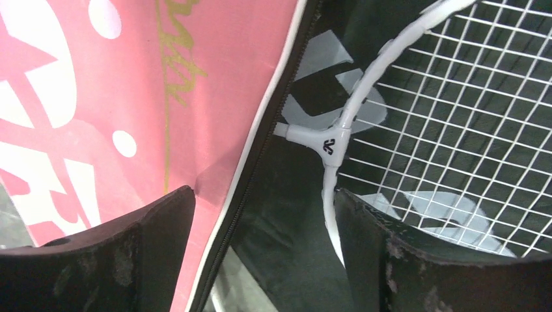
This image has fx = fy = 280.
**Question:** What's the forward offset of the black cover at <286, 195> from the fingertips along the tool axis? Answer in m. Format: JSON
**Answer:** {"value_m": 0.013}

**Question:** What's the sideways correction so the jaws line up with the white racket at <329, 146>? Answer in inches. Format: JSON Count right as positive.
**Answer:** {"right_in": 1.3}

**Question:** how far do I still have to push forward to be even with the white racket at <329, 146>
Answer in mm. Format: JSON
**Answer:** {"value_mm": 16}

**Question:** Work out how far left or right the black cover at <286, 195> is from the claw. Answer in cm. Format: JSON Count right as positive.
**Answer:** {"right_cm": 1.3}

